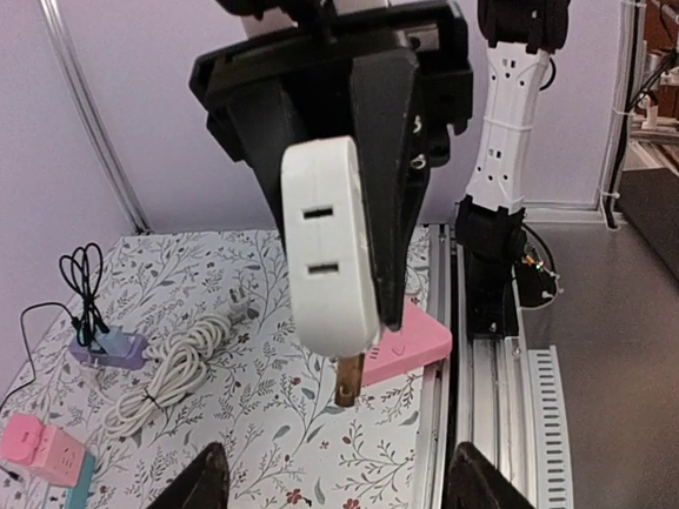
What's the camera depth reading for pixel (x=97, y=266)?
A) 31.1 inches
B) 3.3 inches
C) 7.0 inches
D) 14.8 inches
A
the depth at pixel (x=167, y=379)?
A) 19.5 inches
B) 29.7 inches
A
Say the depth of pixel (x=327, y=415).
A) 17.6 inches
B) 36.0 inches
A
camera to pixel (x=430, y=46) distance pls
A) 4.9 inches
B) 10.0 inches
A
